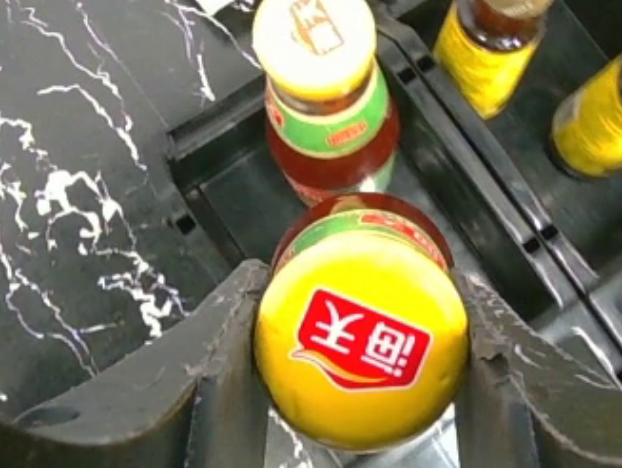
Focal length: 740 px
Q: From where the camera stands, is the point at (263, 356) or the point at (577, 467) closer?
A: It's the point at (577, 467).
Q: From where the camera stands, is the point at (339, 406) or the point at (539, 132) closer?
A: It's the point at (339, 406).
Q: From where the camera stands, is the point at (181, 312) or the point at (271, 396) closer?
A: It's the point at (271, 396).
